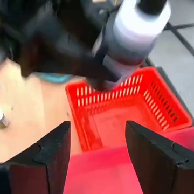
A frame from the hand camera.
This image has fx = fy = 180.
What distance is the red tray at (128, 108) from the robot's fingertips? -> Around 0.212 m to the red tray at (128, 108).
